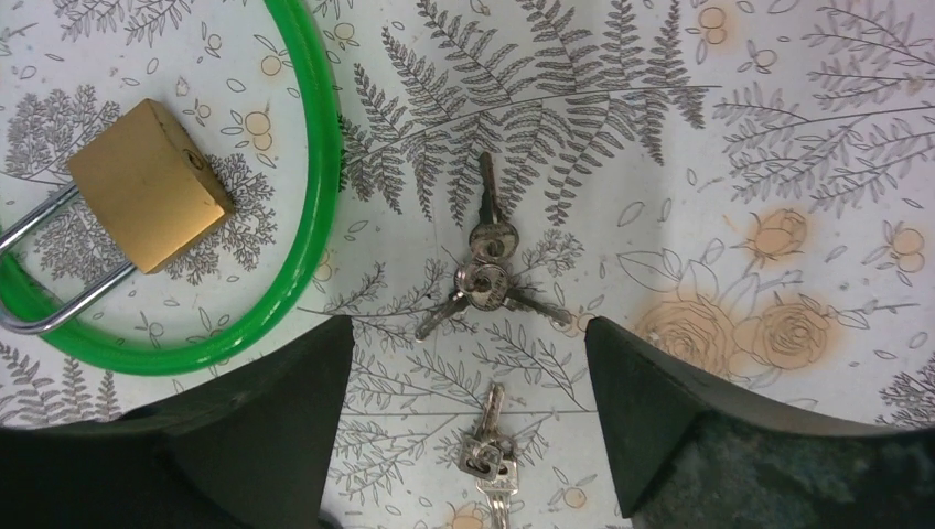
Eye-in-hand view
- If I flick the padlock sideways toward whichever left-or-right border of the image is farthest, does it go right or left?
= right
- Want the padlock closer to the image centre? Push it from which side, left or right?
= left
